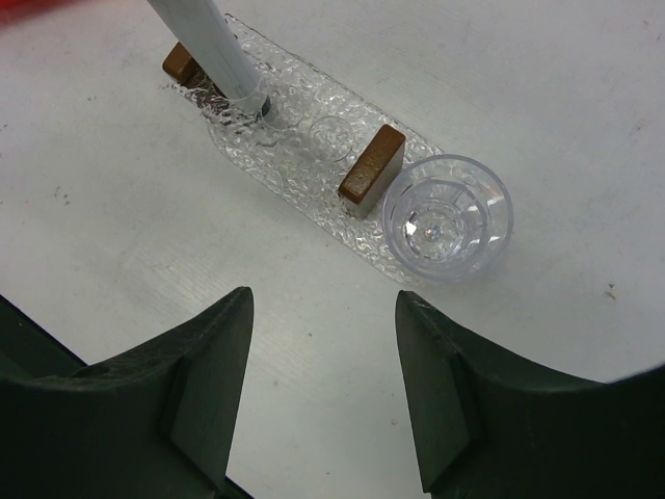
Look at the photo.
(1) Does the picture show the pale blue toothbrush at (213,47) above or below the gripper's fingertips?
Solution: above
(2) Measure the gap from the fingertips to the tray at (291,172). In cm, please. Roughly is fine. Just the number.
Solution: 24
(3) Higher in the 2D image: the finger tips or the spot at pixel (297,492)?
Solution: the finger tips
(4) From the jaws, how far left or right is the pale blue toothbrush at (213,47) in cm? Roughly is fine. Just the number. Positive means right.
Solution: -7
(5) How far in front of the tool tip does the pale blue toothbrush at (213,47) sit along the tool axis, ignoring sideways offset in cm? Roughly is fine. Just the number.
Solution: 18
